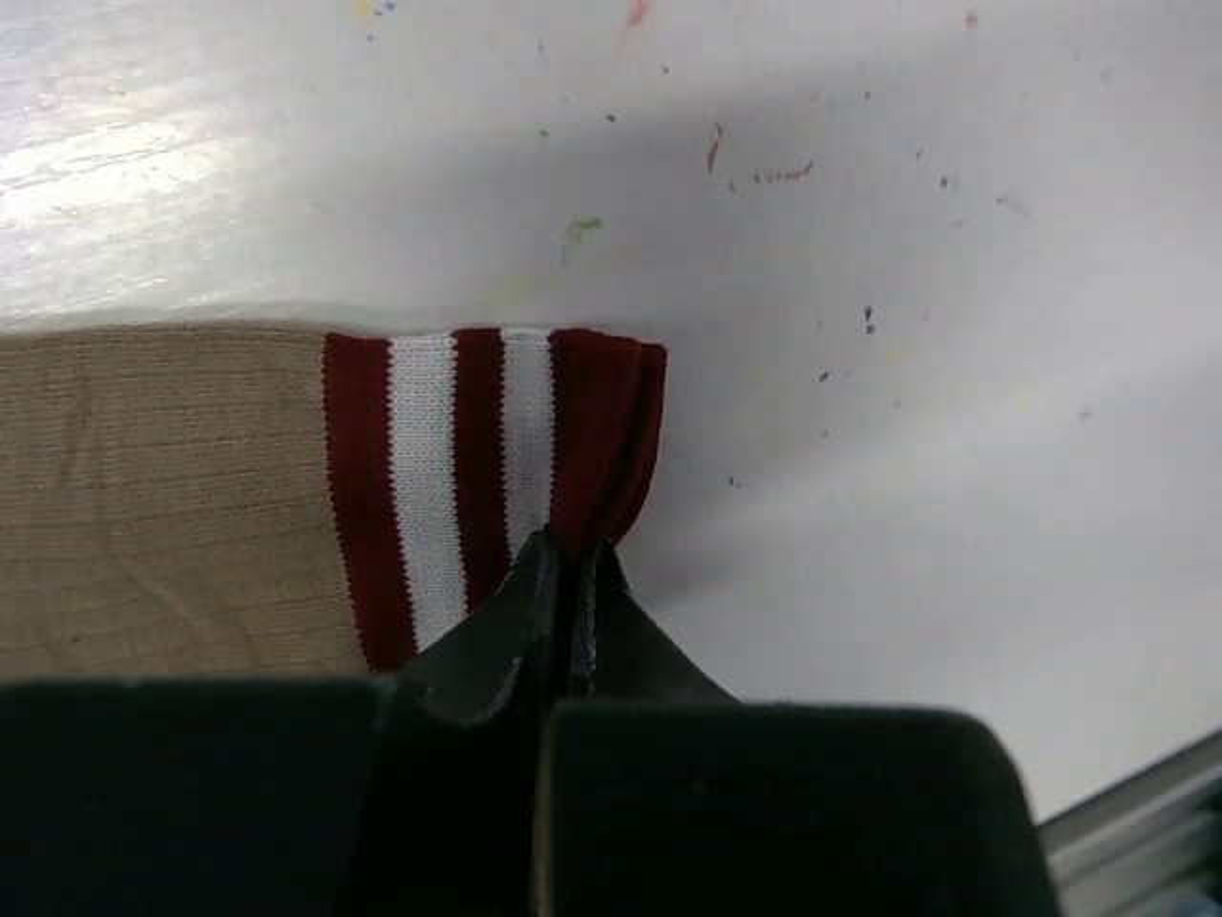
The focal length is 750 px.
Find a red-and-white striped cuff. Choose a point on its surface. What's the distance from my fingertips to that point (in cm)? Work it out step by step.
Where the fingertips would meet: at (578, 552), depth: about 14.9 cm
Red-and-white striped cuff: at (472, 438), depth: about 14.0 cm
Ahead = object depth - fingertip depth = 14.0 - 14.9 = -0.9 cm
Right of the fingertips: about -1.9 cm
Down from the fingertips: about -2.2 cm
Total distance = sqrt(ahead^2 + right^2 + down^2) = sqrt((-0.9)^2 + (-1.9)^2 + (-2.2)^2) = 3.0 cm
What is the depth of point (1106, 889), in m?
0.255
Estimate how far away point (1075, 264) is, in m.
0.178
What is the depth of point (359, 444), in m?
0.136
